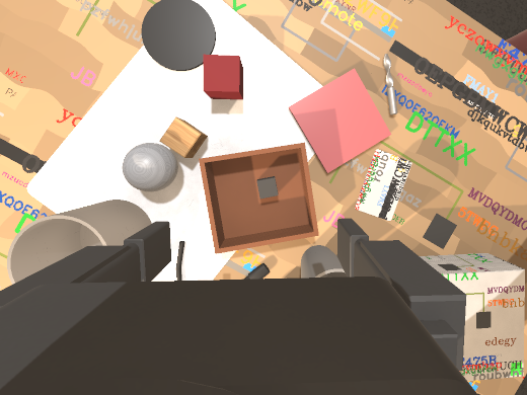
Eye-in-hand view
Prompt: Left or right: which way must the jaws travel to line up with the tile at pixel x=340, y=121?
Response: right

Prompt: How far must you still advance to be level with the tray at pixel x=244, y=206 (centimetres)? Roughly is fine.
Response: 19 centimetres

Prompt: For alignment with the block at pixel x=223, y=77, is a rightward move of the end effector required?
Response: no

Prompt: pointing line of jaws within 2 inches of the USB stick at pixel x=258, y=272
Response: no

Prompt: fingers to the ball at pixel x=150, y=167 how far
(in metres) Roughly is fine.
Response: 0.19 metres

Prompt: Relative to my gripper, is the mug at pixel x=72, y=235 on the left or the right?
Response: left

